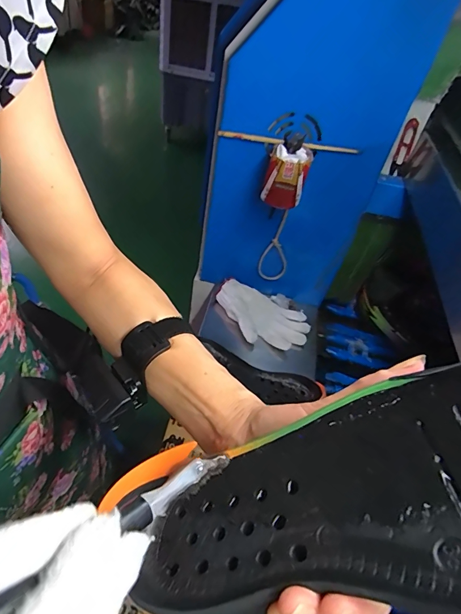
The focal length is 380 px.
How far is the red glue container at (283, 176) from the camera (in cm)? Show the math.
Endpoints: (301, 147), (286, 210)
Physical size ~ 10.8 cm
Apparent size = sqrt((301 - 286)**2 + (210 - 147)**2) = 65 px
Distance = focal length * physical size / apparent size = 380 * 10.8 / 65 = 63.1 cm
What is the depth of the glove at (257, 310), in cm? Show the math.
Endpoints: (215, 297), (306, 341)
Physical size ~ 20.9 cm
Apparent size = sqrt((306 - 215)**2 + (341 - 297)**2) = 101 px
Distance = focal length * physical size / apparent size = 380 * 20.9 / 101 = 78.6 cm
